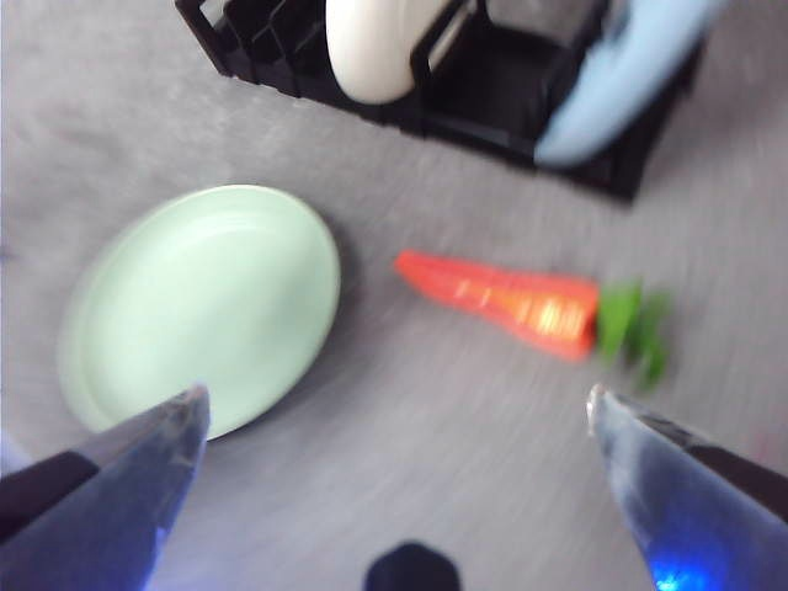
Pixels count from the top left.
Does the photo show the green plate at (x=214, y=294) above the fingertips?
Yep
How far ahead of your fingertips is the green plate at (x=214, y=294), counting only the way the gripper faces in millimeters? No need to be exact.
~272 mm
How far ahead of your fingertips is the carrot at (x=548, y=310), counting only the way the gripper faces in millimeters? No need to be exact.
~177 mm
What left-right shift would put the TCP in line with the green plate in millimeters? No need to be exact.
Left 141 mm
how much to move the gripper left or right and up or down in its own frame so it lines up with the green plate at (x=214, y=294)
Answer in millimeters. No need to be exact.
Left 141 mm, down 79 mm
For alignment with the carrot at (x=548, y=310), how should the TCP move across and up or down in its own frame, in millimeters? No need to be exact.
Right 83 mm, down 52 mm
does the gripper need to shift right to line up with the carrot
Yep
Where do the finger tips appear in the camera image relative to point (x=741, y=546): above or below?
Above
